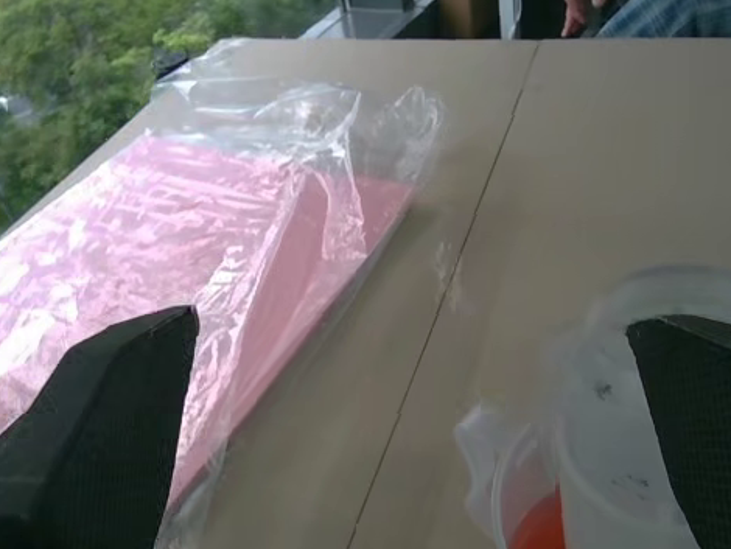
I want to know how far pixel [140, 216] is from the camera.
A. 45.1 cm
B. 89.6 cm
A
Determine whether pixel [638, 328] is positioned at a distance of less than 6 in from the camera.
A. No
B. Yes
B
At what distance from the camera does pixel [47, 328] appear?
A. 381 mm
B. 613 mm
A
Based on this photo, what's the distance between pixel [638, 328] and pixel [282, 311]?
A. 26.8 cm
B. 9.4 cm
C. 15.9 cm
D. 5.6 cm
A
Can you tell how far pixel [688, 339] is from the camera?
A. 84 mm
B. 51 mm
A
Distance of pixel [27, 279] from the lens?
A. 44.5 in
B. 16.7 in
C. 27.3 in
B
